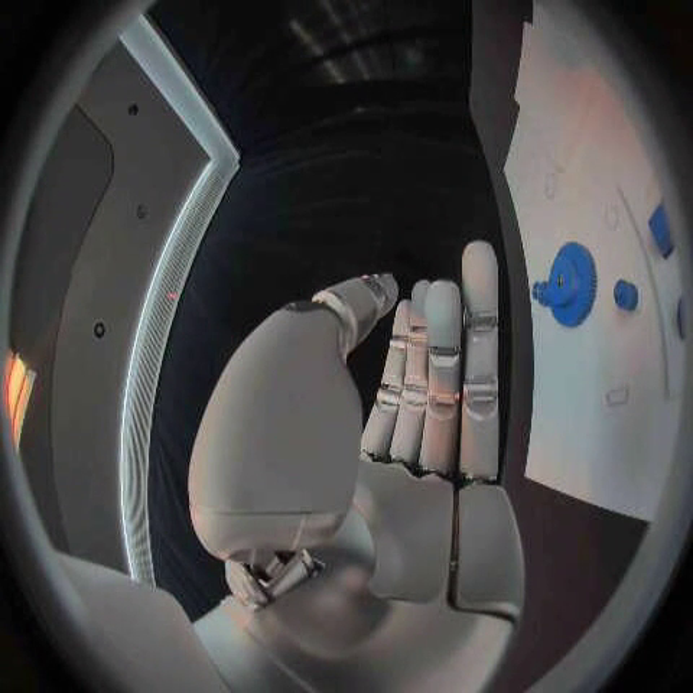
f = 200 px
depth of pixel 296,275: 74 cm.
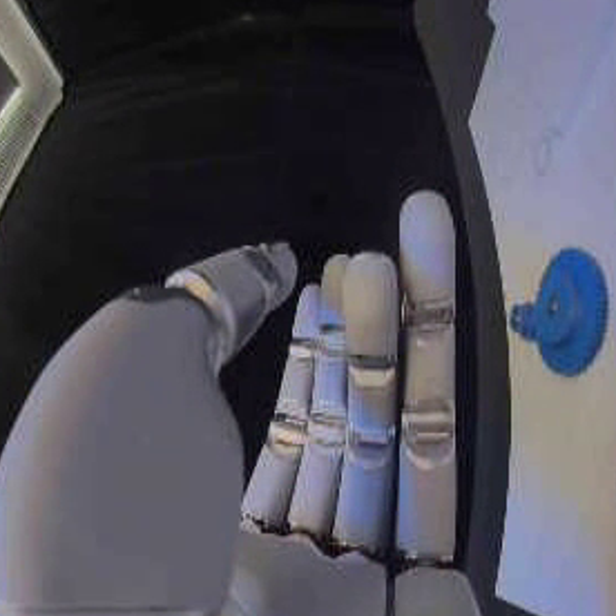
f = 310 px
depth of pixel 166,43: 103 cm.
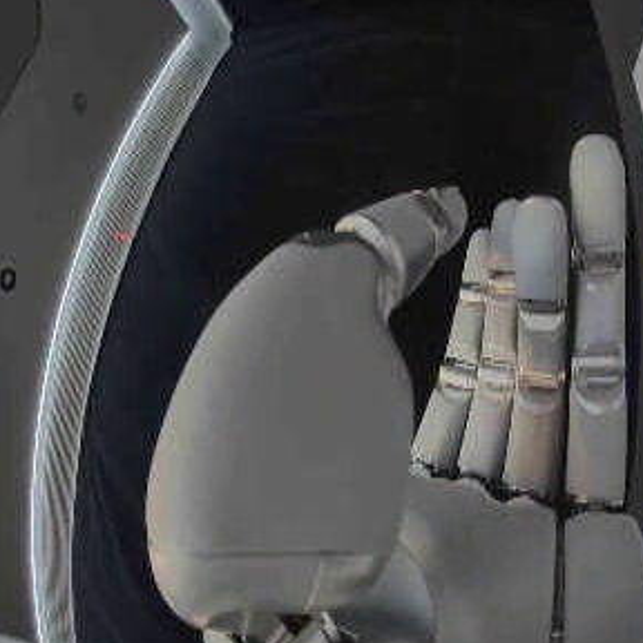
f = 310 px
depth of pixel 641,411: 18 cm.
